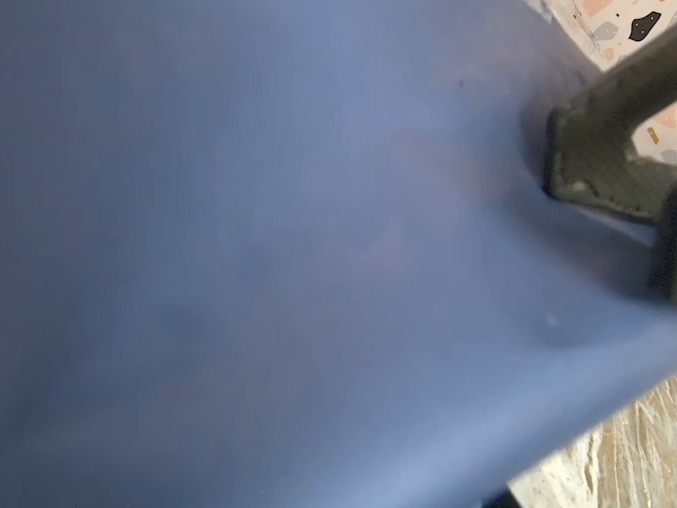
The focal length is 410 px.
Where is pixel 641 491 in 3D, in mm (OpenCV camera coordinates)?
(146, 107, 168)

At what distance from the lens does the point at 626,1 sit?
582 millimetres

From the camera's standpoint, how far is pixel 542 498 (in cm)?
13.6

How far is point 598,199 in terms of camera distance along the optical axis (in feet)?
0.219

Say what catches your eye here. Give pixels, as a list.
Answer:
- paper [205,212]

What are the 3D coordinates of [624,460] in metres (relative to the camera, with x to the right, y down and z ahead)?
(0.138, 0.093, 0.171)

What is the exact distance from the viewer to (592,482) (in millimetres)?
153

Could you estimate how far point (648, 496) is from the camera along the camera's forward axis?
0.554 ft

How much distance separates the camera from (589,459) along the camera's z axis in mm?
159

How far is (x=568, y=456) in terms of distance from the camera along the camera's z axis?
152 millimetres

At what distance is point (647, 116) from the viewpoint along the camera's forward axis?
6.3cm
